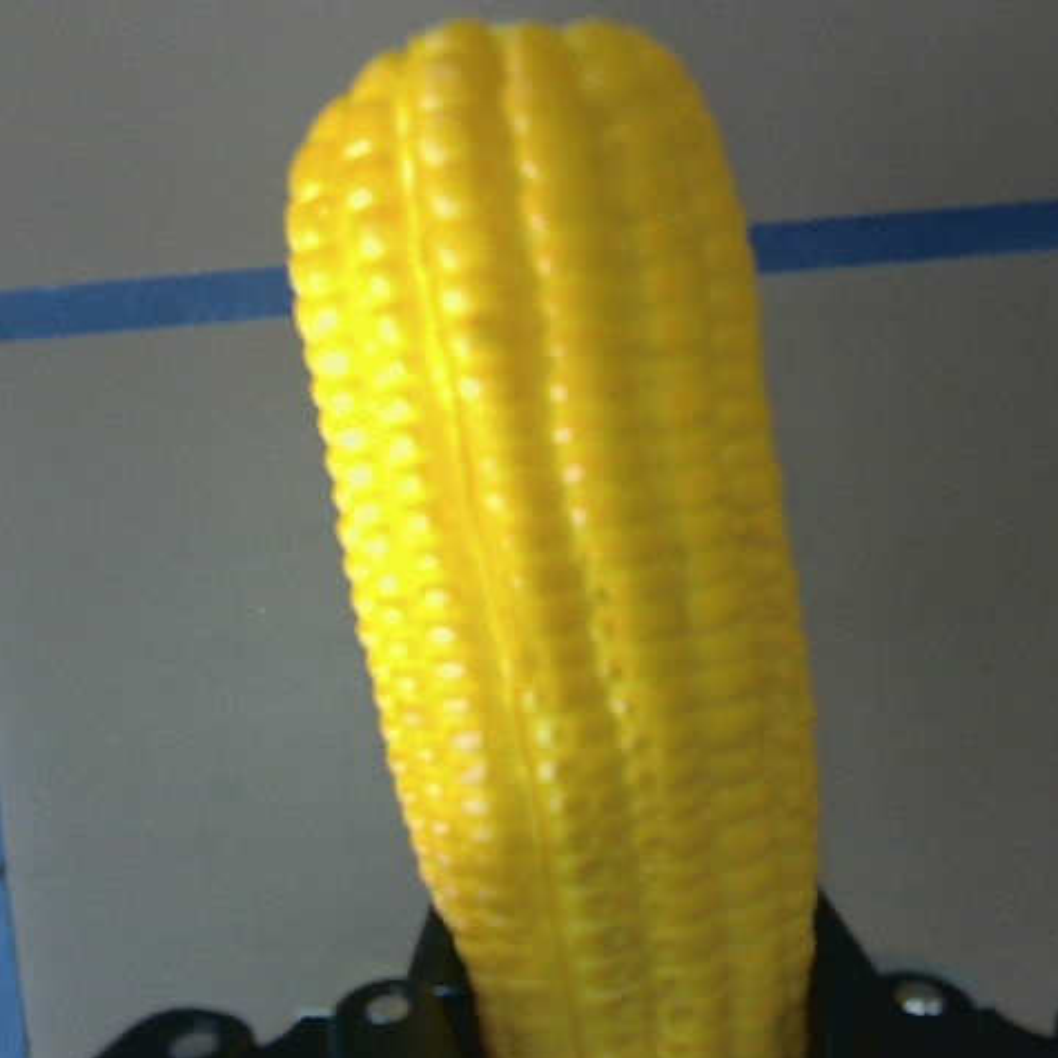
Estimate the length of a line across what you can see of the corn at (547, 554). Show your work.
True span ≈ 4.6 cm
Edges: (351, 582), (781, 523)
Apparent span = √((781 − 351)² + (582 − 523)²) = 434 px
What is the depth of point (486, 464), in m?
0.10
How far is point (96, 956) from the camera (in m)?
0.20
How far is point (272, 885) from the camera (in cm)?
20.0
